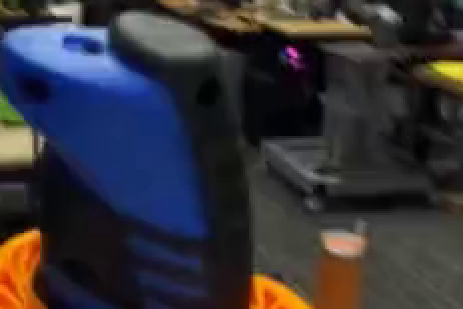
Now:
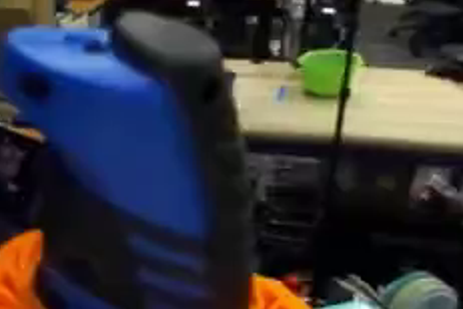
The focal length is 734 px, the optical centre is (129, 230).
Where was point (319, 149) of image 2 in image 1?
[22, 172]
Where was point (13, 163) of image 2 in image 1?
out of view
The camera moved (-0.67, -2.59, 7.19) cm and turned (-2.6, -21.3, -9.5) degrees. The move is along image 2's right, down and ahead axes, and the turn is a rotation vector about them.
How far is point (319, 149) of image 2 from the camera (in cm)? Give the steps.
Match in image 1: (22, 172)
Lens distortion: small
With the camera's turn undone = (22, 172) rotated by (2.6, 21.3, 9.5) degrees = (312, 143)
Parallax in x = 312 - 319 = -7 px, too small to triangulate
Depth ~ 227.2 cm
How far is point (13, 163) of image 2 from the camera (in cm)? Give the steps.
Match in image 1: out of view, so can't triangulate
Depth ~ 124.9 cm
